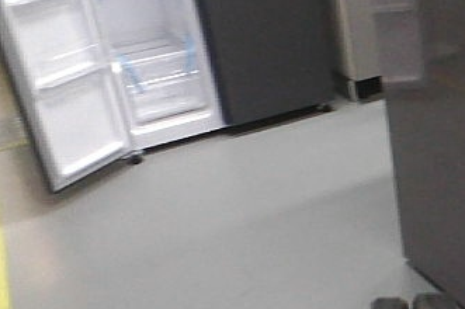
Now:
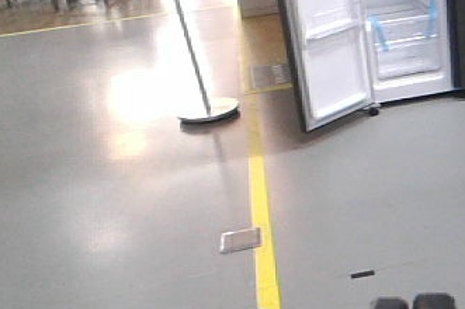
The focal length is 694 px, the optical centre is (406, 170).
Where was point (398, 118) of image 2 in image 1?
[165, 164]
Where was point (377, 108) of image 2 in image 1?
[140, 156]
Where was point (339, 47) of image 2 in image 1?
[82, 93]
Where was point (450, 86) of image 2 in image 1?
[220, 123]
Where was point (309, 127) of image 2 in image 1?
[56, 186]
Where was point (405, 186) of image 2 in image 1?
[173, 240]
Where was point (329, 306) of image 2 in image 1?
out of view
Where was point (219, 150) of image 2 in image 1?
out of view
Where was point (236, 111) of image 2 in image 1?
out of view
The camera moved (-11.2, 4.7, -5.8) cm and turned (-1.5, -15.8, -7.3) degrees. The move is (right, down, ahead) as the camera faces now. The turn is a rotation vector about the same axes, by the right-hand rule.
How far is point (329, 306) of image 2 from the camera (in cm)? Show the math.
In image 1: out of view, so can't triangulate
Depth by eye ≈ 168.4 cm
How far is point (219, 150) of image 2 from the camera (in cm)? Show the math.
In image 1: out of view, so can't triangulate
Depth by eye ≈ 268.9 cm
